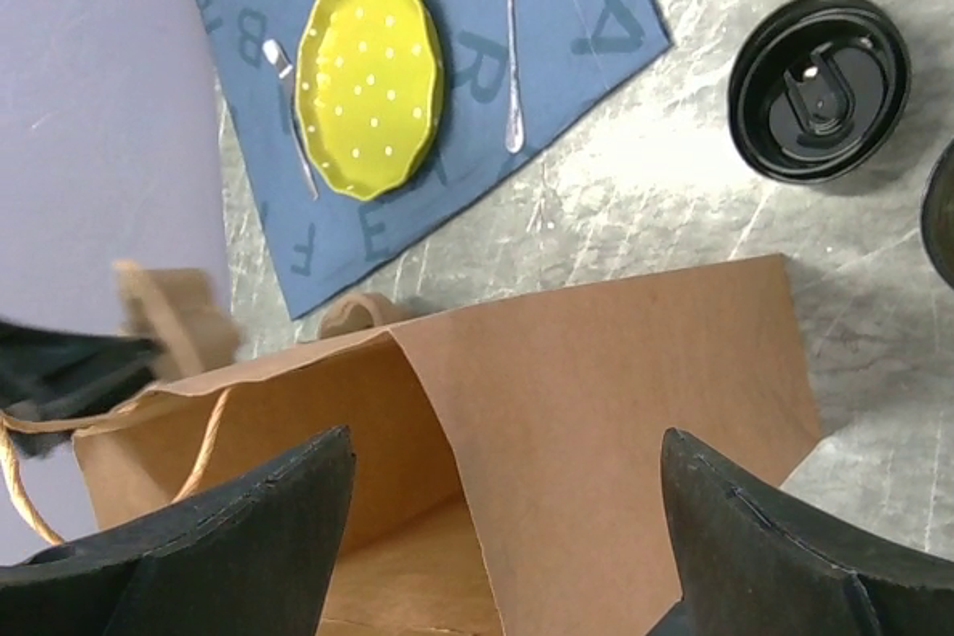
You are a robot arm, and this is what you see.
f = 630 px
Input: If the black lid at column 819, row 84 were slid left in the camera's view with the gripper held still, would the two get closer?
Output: yes
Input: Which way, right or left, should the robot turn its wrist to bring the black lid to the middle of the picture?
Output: right
